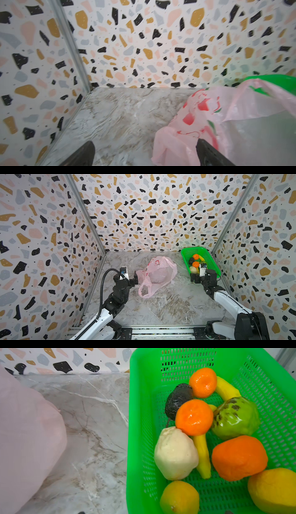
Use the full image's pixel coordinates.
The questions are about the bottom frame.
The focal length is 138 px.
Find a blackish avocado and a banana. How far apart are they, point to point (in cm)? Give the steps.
Blackish avocado: at (177, 400), depth ≈ 26.5 cm
Banana: at (202, 455), depth ≈ 22.8 cm
Difference in the image plane ≈ 10.1 cm
Depth difference = 26.5 − 22.8 = 3.7 cm
Distance = √(difference in the image plane² + depth difference²) = √(10.1² + 3.7²) = 10.8 cm
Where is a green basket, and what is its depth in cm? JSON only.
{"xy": [140, 424], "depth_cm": 20.0}
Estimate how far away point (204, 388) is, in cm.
30.1
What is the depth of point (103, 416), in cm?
33.4
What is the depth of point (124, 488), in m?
0.244
